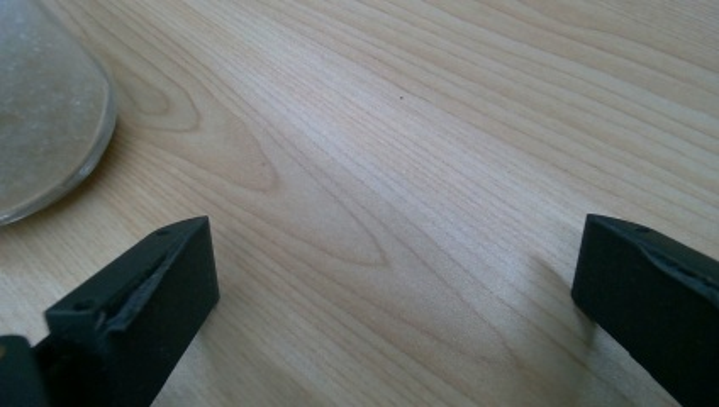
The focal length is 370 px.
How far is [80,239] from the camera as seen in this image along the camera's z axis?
128mm

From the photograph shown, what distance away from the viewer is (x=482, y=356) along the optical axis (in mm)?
101

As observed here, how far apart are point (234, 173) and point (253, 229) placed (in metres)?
0.024

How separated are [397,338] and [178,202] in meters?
0.089

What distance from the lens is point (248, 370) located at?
0.105 m

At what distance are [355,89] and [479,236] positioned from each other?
7.4 centimetres

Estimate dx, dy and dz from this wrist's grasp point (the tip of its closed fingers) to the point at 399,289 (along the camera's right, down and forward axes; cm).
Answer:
(0.3, 1.9, -0.1)

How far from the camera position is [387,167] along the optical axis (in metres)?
0.129

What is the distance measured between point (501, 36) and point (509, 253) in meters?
0.093

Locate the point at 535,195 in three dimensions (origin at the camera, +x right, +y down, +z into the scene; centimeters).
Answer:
(5.7, -0.2, 12.0)

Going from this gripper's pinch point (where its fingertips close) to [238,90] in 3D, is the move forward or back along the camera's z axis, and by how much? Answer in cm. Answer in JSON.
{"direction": "forward", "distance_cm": 3.9}

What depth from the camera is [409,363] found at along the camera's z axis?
10.2 centimetres

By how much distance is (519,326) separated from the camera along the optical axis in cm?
10.3

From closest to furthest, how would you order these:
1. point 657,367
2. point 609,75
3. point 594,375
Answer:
point 657,367 → point 594,375 → point 609,75

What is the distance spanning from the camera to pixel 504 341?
10.2cm

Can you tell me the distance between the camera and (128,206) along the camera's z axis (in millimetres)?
132

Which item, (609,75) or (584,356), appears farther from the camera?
(609,75)

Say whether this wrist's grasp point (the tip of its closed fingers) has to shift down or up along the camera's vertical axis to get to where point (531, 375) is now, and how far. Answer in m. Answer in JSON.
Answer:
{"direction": "down", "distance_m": 0.040}

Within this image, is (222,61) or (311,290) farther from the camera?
(222,61)

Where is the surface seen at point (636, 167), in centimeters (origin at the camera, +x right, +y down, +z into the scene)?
(9.2, -1.2, 12.1)

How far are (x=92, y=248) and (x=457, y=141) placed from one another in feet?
0.435

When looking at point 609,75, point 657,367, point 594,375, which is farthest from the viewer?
point 609,75

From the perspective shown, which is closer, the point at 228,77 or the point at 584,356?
the point at 584,356

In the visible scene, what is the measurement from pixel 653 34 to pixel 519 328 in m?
0.130

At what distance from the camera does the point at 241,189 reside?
0.429ft

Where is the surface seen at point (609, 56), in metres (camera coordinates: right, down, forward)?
(0.097, -0.057, 0.141)

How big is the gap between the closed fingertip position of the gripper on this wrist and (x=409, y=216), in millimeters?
11
